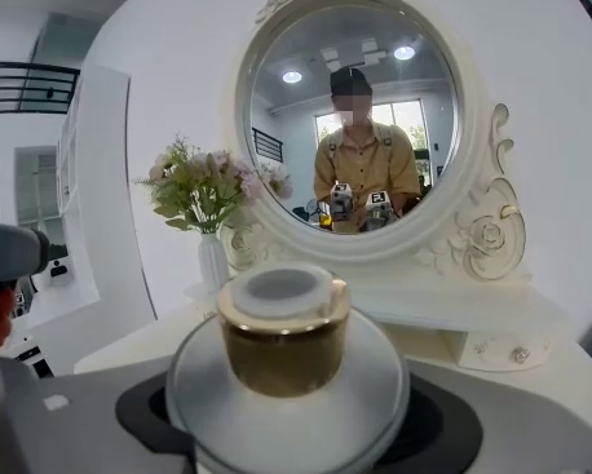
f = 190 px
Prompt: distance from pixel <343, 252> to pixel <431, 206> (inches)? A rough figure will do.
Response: 7 inches

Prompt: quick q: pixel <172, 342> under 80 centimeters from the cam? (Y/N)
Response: Y

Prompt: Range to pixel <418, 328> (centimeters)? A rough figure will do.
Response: 32 centimeters

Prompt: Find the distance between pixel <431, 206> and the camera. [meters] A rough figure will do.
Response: 0.29 meters

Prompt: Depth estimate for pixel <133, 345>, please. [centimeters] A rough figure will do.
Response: 32 centimeters

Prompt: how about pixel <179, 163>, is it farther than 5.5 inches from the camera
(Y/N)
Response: Y

